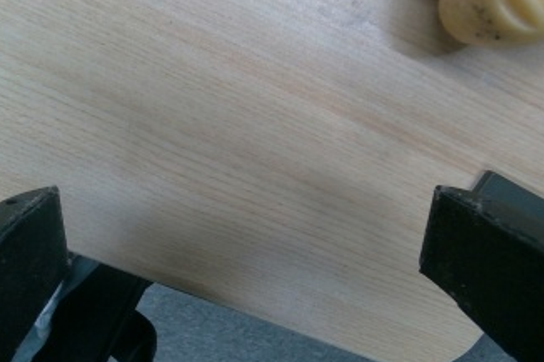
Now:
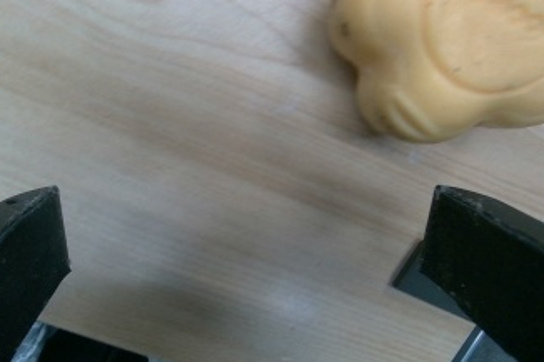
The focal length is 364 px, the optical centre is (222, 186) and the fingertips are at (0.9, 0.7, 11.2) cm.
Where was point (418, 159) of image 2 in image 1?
[490, 82]
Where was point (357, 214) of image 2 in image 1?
[423, 142]
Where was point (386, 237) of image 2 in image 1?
[449, 167]
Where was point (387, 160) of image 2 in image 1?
[459, 83]
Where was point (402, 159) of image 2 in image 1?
[474, 81]
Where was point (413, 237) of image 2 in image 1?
[477, 168]
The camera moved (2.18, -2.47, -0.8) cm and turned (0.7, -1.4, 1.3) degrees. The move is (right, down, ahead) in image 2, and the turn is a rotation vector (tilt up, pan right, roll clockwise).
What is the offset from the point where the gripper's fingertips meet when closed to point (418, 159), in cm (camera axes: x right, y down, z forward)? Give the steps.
In image 1: (490, 82)
Lens distortion: small
With the camera's turn undone = (490, 82) rotated by (-0.7, 1.4, -1.3) degrees = (501, 79)
Disparity in x = 501 - 418 = 83 px
Pixels from centre = 501 - 222 = 279 px
Depth = (focal length * move right - pixels from centre * move ahead) / disparity = (364 * 2.18 - 279 * (-0.8)) / 83 = (793.52 - (-223.2)) / 83 = 1016.72 / 83 = 12.2 cm
Right of the camera = (x - centre x) * depth / focal length = (418 - 222) * 12.2 / 364 = 6.6 cm
Down from the camera = (y - centre y) * depth / focal length = (159 - 186) * 12.2 / 364 = -0.9 cm
From the fingertips = (right, down, depth) - fingertips = (6.6, -0.9, 12.2) - (0.9, 0.7, 11.2) = (5.7, -1.6, 1.0) cm
Would closing now pinch that exact spot? no
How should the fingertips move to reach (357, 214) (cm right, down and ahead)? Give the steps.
In image 1: (423, 142)
Lens distortion: small
With the camera's turn undone = (423, 142) rotated by (-0.7, 1.4, -1.3) degrees = (433, 141)
Disparity in x = 433 - 357 = 76 px
Pixels from centre = 433 - 222 = 211 px
Depth = (focal length * move right - pixels from centre * move ahead) / disparity = (364 * 2.18 - 211 * (-0.8)) / 76 = (793.52 - (-168.8)) / 76 = 962.32 / 76 = 12.7 cm
Right of the camera = (x - centre x) * depth / focal length = (357 - 222) * 12.7 / 364 = 4.7 cm
Down from the camera = (y - centre y) * depth / focal length = (214 - 186) * 12.7 / 364 = 1.0 cm
From the fingertips = (right, down, depth) - fingertips = (4.7, 1.0, 12.7) - (0.9, 0.7, 11.2) = (3.8, 0.3, 1.5) cm
Would closing now pinch that exact spot? maybe
